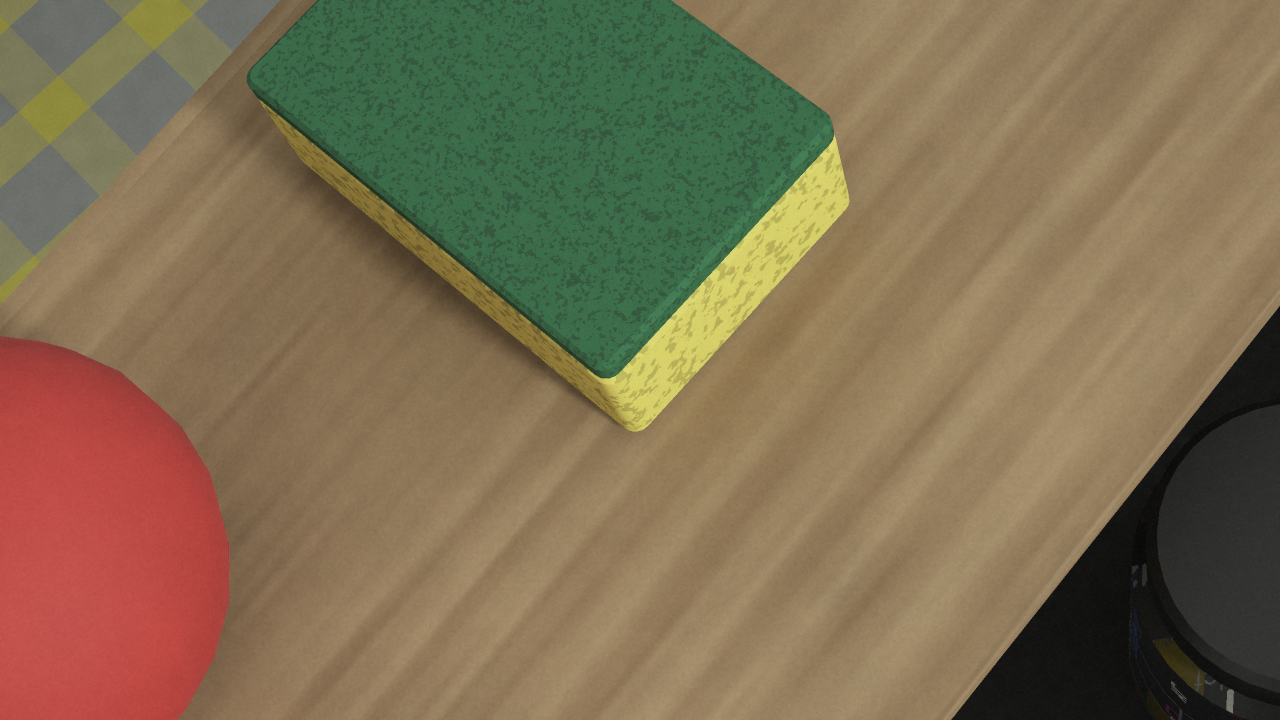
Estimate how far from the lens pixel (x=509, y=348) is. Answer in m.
0.450

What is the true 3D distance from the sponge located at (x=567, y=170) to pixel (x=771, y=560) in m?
0.079

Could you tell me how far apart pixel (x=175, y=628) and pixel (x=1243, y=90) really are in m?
0.219

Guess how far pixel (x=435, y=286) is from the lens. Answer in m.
0.458

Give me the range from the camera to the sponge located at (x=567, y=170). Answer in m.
0.422

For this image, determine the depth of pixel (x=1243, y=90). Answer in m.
0.442

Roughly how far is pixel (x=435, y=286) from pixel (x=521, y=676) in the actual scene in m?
0.081

